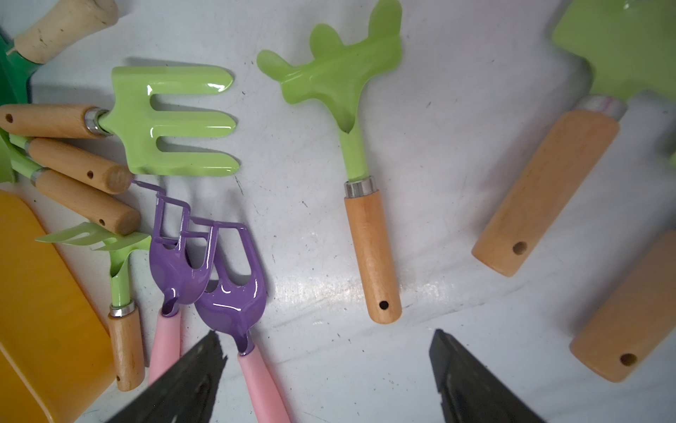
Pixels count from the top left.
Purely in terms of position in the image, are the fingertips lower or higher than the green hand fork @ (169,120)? Lower.
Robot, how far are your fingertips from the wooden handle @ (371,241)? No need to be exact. Around 6 centimeters.
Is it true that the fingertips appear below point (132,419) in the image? No.
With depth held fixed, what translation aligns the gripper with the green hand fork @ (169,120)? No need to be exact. Left: 11 centimeters; up: 7 centimeters.
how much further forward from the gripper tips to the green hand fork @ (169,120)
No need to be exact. Around 11 centimeters.
